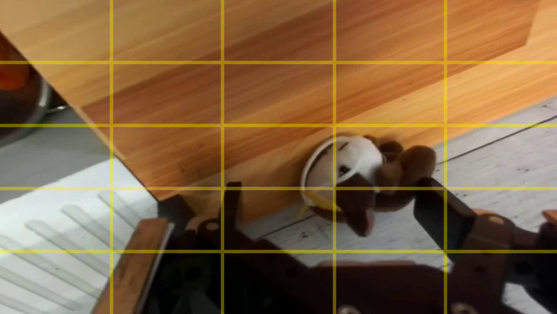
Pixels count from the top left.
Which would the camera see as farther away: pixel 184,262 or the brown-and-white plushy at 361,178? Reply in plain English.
The brown-and-white plushy at 361,178 is further.
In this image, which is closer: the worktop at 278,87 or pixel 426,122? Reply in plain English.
Closer: the worktop at 278,87
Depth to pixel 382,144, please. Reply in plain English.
Around 7.0 inches.
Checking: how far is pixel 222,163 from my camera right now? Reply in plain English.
6.2 inches.
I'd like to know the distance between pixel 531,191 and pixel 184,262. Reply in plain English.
Best guess: 6.9 inches.
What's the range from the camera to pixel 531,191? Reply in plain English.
Around 6.5 inches.
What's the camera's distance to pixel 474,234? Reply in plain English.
Looks like 3.9 inches.
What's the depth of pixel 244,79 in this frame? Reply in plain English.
Maybe 5.2 inches.
